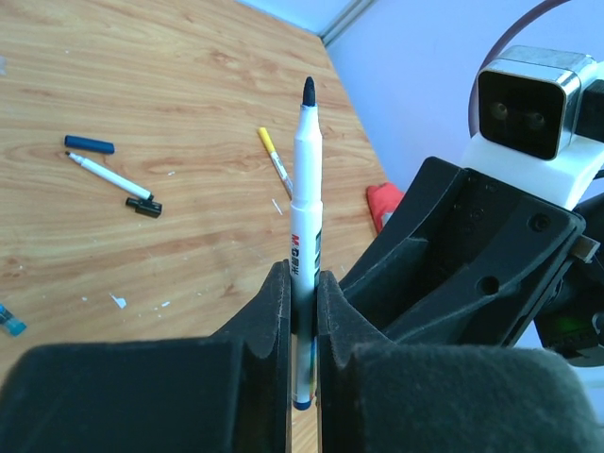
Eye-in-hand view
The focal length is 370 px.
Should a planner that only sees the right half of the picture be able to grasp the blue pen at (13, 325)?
no

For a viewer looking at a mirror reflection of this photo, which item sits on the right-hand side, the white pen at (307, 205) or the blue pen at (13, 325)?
the blue pen

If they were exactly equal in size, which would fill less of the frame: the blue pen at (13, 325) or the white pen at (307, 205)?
the blue pen

